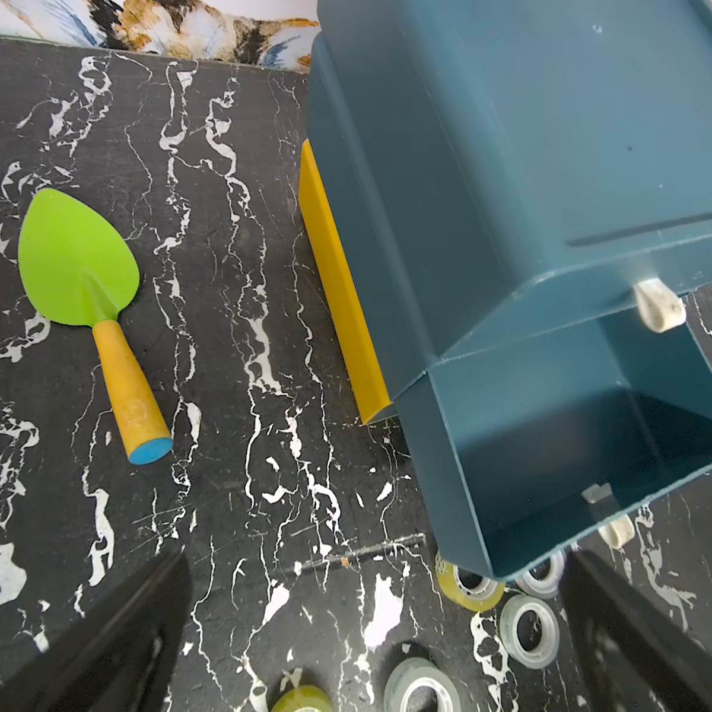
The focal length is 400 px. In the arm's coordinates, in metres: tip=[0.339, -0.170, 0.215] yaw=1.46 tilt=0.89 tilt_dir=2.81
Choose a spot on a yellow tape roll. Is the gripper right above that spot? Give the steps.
Yellow tape roll: pixel (476, 599)
Spot straight below the gripper: (300, 541)
Gap right in the image ≈ 0.123 m
Gap up in the image ≈ -0.036 m
Image right, in the arm's axes = (cos(yaw), sin(yaw)) = (cos(1.46), sin(1.46)) = (0.111, 0.994)
Image up, in the arm's axes = (-sin(yaw), cos(yaw)) = (-0.994, 0.111)
Move = gap right * image right + gap up * image up = 0.123 * (0.111, 0.994) + (-0.036) * (-0.994, 0.111) = (0.049, 0.118) m
Goal = tip + move = (0.339, -0.170) + (0.049, 0.118) = (0.388, -0.052) m
Distance to move = sqrt(0.049^2 + 0.118^2) = 0.128 m
Lined up (within 0.02 m)? 0.128 >= 0.02, so no
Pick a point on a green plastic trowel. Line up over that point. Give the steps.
Green plastic trowel: pixel (77, 260)
Spot straight below the gripper: (300, 541)
Gap right in the image ≈ -0.177 m
Gap up in the image ≈ 0.180 m
Image right, in the arm's axes = (cos(yaw), sin(yaw)) = (cos(1.46), sin(1.46)) = (0.111, 0.994)
Image up, in the arm's axes = (-sin(yaw), cos(yaw)) = (-0.994, 0.111)
Move = gap right * image right + gap up * image up = -0.177 * (0.111, 0.994) + 0.180 * (-0.994, 0.111) = (-0.199, -0.156) m
Goal = tip + move = (0.339, -0.170) + (-0.199, -0.156) = (0.140, -0.326) m
Distance to move = sqrt((-0.199)^2 + (-0.156)^2) = 0.253 m
Already lined up (within 0.02 m)? 0.253 >= 0.02, so no
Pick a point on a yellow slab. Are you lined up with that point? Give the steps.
Yellow slab: pixel (353, 337)
Spot straight below the gripper: (300, 541)
Gap right in the image ≈ 0.022 m
Gap up in the image ≈ 0.122 m
Image right, in the arm's axes = (cos(yaw), sin(yaw)) = (cos(1.46), sin(1.46)) = (0.111, 0.994)
Image up, in the arm's axes = (-sin(yaw), cos(yaw)) = (-0.994, 0.111)
Move = gap right * image right + gap up * image up = 0.022 * (0.111, 0.994) + 0.122 * (-0.994, 0.111) = (-0.119, 0.035) m
Goal = tip + move = (0.339, -0.170) + (-0.119, 0.035) = (0.220, -0.135) m
Distance to move = sqrt((-0.119)^2 + 0.035^2) = 0.124 m
Lined up (within 0.02 m)? 0.124 >= 0.02, so no
